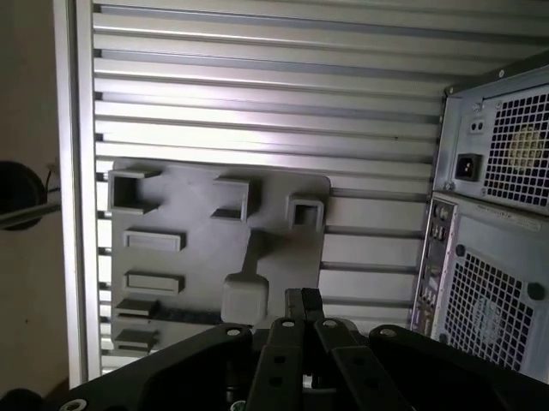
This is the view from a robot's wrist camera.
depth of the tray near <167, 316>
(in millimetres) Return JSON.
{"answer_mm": 354}
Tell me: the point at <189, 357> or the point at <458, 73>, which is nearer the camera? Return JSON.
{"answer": "point at <189, 357>"}
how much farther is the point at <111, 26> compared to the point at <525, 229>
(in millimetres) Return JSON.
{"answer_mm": 106}
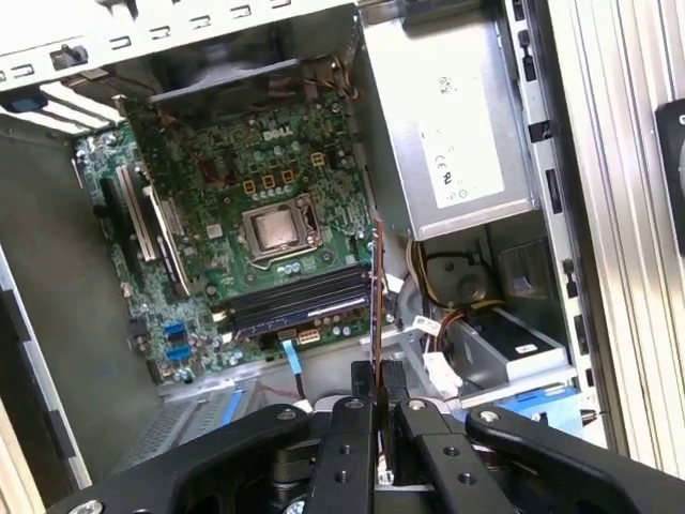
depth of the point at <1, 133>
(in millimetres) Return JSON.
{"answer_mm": 301}
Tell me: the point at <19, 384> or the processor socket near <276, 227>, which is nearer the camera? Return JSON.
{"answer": "point at <19, 384>"}
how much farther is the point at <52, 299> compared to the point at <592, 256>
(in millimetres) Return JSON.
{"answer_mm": 54}
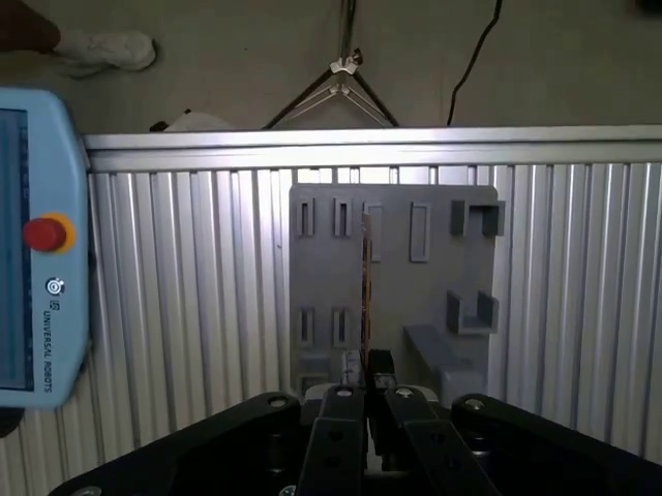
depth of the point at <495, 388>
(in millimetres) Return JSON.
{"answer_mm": 439}
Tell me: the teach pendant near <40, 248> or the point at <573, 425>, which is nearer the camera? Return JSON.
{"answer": "teach pendant near <40, 248>"}
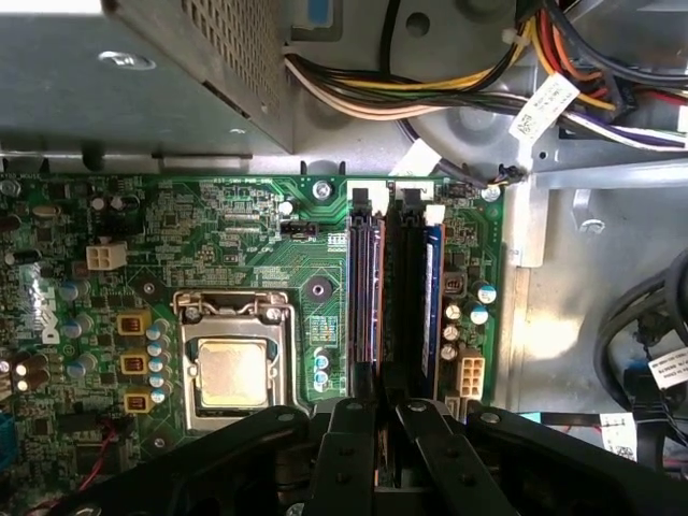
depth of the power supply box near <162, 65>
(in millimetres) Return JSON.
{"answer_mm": 54}
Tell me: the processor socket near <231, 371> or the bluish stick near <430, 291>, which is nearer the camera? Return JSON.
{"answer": "bluish stick"}
